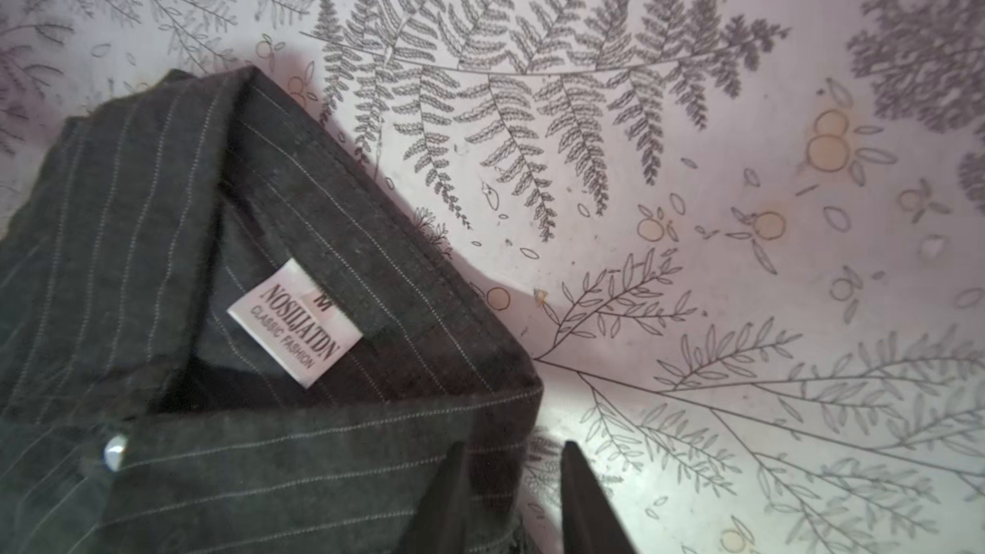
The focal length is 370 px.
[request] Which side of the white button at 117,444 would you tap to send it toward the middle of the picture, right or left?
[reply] Left.
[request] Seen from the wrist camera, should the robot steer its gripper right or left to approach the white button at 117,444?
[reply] Left.
